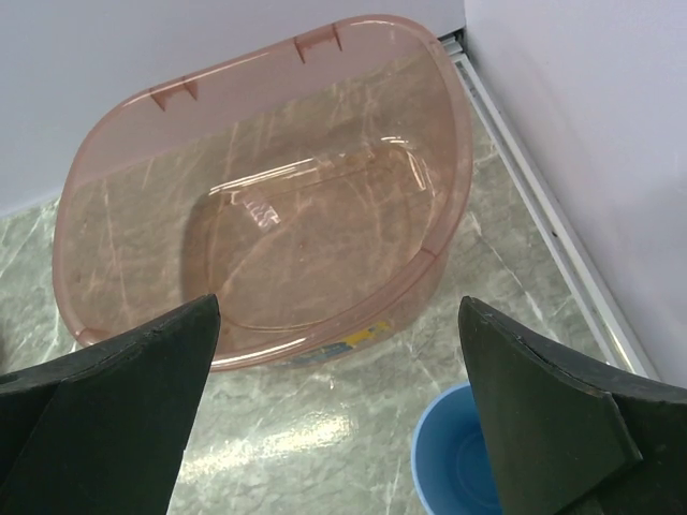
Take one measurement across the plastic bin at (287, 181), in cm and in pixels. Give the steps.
Real size: about 39.7 cm
Opposite edges: (54, 289), (470, 141)
Size in the image = sqrt((470 - 54)^2 + (289 - 141)^2) = 442 px
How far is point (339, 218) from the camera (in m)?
0.527
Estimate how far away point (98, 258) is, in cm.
45.6
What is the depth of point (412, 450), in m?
0.235
